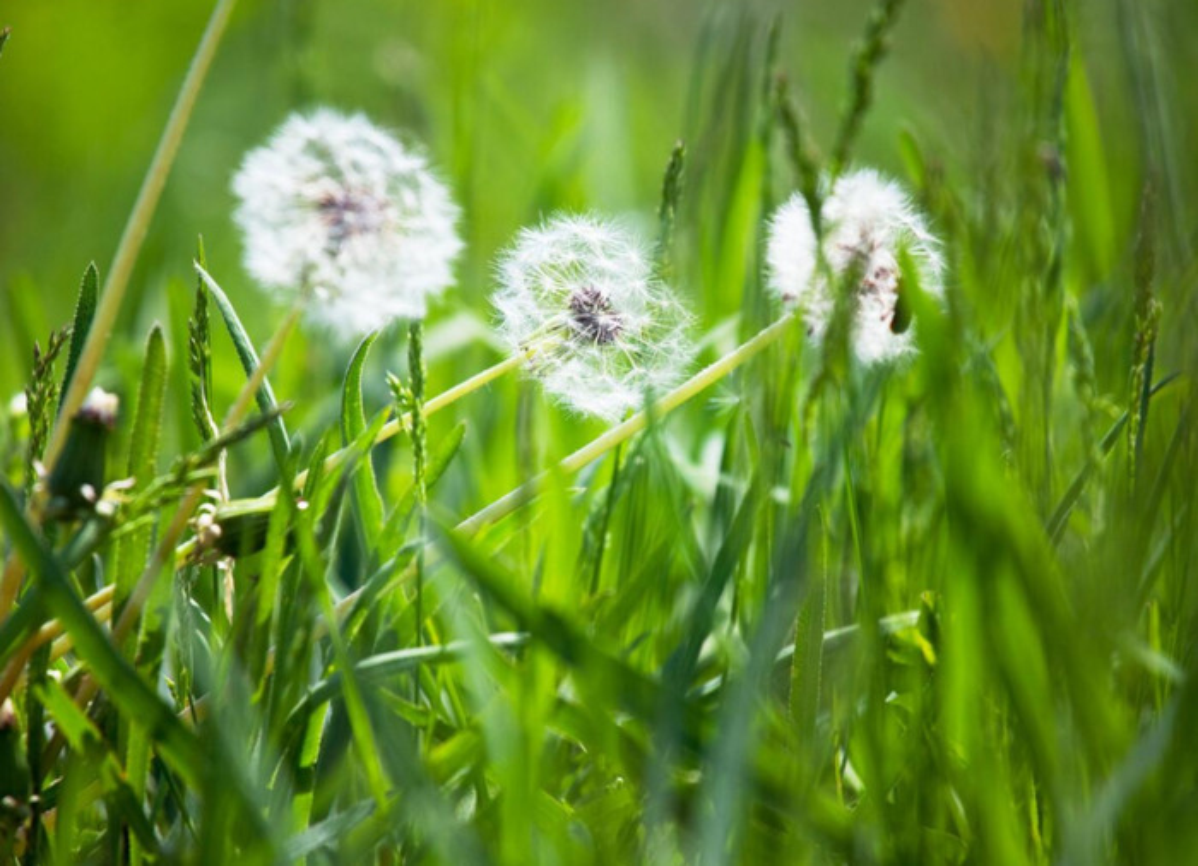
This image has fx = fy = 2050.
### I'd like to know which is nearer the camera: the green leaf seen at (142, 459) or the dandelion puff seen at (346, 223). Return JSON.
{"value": "green leaf"}

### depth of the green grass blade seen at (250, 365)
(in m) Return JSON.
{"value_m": 0.384}

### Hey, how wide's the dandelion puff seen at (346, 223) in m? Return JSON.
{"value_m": 0.041}

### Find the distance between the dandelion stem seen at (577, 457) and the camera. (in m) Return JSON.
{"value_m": 0.363}

